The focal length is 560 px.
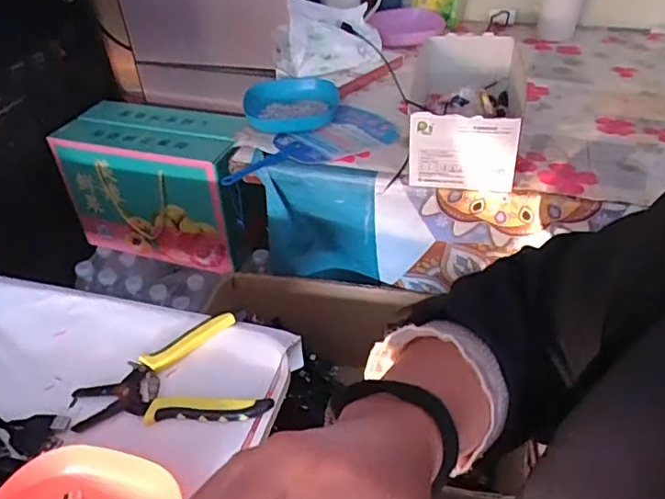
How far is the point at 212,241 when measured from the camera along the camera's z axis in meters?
0.980

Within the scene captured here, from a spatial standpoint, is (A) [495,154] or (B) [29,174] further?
(B) [29,174]

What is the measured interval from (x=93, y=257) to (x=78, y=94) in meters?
0.306

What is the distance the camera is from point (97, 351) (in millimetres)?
529

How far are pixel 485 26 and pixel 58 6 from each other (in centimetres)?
76.3

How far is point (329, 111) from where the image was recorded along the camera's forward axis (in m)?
0.824

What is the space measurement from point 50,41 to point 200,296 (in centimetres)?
49.3

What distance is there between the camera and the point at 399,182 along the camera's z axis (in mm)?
688

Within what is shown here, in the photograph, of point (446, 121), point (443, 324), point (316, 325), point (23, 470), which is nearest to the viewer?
point (443, 324)

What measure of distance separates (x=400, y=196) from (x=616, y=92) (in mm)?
407

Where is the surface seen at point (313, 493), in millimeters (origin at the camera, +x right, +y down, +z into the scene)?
(-6, 75, 175)

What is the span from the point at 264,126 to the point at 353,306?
288 millimetres

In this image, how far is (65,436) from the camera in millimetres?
457

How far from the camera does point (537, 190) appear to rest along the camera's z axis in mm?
659

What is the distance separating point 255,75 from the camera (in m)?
0.937

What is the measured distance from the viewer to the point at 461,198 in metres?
0.673

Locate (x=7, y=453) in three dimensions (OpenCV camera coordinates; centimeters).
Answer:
(-25.7, 16.1, 45.1)

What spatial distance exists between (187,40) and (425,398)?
0.877m

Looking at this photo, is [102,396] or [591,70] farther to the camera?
[591,70]

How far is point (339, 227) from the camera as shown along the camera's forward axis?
0.770 meters

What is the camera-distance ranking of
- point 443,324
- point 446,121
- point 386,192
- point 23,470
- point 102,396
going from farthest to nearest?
point 386,192 > point 446,121 > point 102,396 > point 23,470 > point 443,324

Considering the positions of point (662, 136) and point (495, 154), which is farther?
point (662, 136)

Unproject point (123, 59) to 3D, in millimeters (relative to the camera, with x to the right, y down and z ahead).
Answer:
(-383, -349, 1025)
